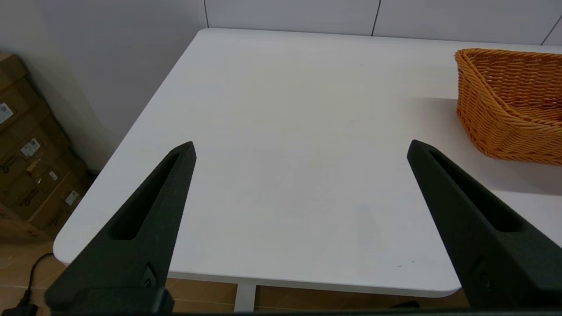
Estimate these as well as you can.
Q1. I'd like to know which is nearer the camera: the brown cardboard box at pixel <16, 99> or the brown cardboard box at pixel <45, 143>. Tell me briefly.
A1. Closer: the brown cardboard box at pixel <16, 99>

